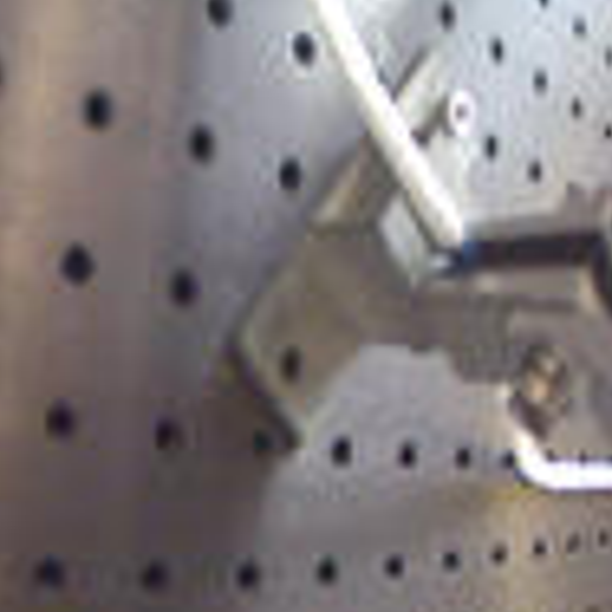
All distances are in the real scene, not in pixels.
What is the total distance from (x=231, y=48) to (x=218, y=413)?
62 mm

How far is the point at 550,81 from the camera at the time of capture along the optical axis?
22.2 centimetres

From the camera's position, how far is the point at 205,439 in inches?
5.88

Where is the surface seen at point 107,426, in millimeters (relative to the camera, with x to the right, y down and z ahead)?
(-41, 19, 136)

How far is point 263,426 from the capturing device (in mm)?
158

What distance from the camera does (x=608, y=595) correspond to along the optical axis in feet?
0.855

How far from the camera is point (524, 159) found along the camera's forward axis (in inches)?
8.41

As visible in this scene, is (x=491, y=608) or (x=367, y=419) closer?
(x=367, y=419)

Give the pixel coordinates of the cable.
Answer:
(380, 100)

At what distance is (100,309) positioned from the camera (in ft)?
0.441

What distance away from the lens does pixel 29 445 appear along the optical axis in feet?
0.414

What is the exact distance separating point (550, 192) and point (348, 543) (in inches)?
4.55

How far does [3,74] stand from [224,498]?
0.274 feet

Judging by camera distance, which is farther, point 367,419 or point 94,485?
point 367,419

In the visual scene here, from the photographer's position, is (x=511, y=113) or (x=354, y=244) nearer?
(x=354, y=244)

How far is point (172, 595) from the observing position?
145 millimetres

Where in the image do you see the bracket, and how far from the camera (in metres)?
[341, 315], 0.167 metres

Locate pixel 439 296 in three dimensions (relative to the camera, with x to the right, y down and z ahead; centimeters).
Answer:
(2.6, -0.1, 13.0)

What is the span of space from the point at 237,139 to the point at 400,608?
108 mm
